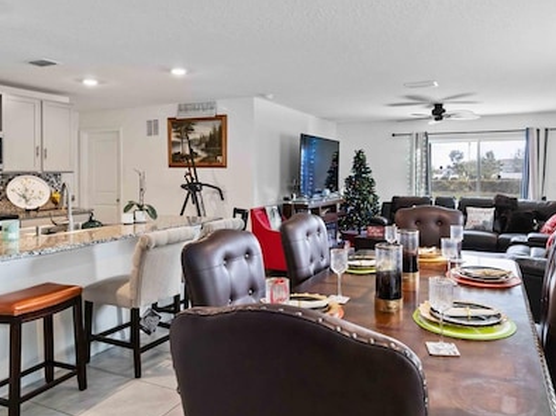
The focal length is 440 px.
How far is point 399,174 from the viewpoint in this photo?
8451mm

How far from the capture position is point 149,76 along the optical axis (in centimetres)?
452

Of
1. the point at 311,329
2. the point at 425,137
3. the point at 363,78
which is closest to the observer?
the point at 311,329

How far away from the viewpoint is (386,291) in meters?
1.76

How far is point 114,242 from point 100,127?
4281mm

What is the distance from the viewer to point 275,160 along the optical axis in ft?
21.0

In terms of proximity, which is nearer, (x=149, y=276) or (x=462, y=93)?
(x=149, y=276)

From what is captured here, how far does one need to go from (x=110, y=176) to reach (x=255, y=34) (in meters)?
4.67

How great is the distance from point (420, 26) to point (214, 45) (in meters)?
1.58

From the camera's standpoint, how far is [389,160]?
334 inches

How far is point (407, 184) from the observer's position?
8.40 metres

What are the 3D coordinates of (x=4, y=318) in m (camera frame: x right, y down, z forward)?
(-1.42, 0.57, 2.41)

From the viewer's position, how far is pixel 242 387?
0.85 m

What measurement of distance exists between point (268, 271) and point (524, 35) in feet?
13.2

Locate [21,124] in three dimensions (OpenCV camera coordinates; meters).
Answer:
(-2.87, -0.96, 5.04)

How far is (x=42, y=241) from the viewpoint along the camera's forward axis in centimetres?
292

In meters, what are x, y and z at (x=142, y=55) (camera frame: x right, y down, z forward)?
(-1.14, -1.31, 3.72)

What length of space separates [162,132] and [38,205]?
1999mm

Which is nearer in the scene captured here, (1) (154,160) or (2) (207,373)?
(2) (207,373)

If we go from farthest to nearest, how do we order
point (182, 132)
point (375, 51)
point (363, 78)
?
point (182, 132), point (363, 78), point (375, 51)

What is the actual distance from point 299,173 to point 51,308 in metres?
4.72

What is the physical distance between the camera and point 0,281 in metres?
2.74

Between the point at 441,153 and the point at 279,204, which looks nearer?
the point at 279,204
